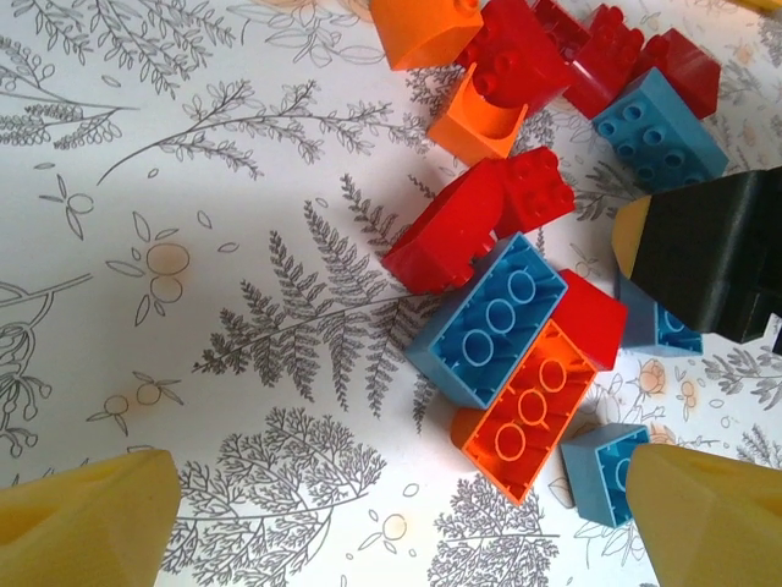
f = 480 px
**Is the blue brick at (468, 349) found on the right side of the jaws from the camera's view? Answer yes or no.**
Yes.

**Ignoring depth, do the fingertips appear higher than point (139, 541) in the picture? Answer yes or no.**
Yes.

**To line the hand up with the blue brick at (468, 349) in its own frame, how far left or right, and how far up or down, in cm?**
Right 2.5 cm and down 2.5 cm.

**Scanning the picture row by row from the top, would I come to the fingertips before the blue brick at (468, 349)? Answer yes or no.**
No.

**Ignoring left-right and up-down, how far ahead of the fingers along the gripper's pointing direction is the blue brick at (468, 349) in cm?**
8.2 cm.

